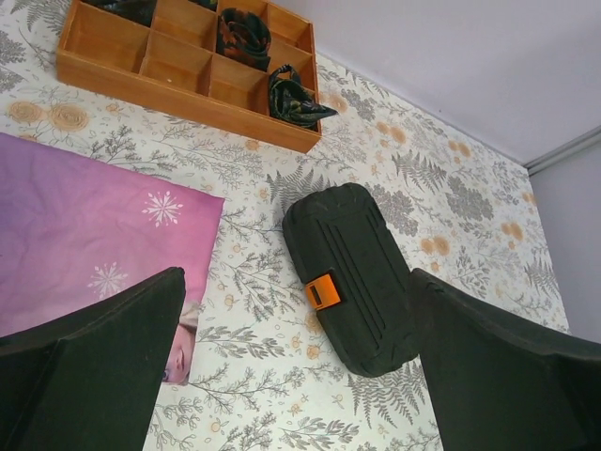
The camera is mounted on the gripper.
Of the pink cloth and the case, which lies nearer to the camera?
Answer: the pink cloth
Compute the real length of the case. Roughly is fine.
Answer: 0.24 meters
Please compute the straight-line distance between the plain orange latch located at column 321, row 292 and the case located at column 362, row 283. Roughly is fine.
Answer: 0.05 meters
